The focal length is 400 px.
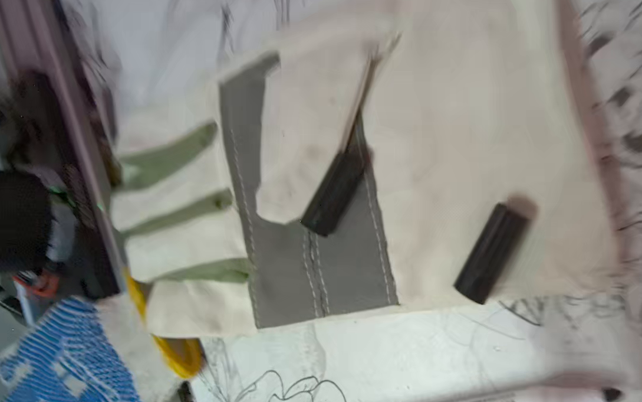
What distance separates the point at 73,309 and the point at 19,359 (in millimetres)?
75

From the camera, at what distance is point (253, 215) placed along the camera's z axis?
8.18 inches

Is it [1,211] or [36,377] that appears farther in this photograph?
[36,377]

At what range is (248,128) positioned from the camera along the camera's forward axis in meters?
0.211

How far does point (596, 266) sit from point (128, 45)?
29.0 cm

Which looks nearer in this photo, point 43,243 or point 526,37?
point 526,37

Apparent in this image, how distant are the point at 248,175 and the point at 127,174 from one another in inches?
3.95

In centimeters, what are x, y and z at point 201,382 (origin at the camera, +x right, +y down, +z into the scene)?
(-6.6, 10.0, 24.1)

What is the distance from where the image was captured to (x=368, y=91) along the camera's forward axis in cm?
17.7

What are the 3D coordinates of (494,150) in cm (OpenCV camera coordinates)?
(6.6, -1.8, 14.4)

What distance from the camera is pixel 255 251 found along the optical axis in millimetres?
206

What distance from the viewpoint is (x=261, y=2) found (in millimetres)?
224

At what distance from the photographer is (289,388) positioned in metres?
0.204

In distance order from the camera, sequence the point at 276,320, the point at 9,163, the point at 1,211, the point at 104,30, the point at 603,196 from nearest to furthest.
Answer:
the point at 603,196
the point at 276,320
the point at 1,211
the point at 104,30
the point at 9,163

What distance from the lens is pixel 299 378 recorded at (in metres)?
0.200

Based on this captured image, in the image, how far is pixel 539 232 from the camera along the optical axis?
13.1 cm

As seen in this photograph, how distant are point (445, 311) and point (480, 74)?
0.089 metres

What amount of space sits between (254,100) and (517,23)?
0.124 m

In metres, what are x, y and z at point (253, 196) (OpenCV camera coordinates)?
(-0.030, -0.001, 0.207)

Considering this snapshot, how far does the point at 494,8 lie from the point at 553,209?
0.074 metres

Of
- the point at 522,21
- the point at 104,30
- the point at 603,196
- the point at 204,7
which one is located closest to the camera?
the point at 603,196

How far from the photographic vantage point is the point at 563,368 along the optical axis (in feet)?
0.420

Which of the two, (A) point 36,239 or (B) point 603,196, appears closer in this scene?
(B) point 603,196
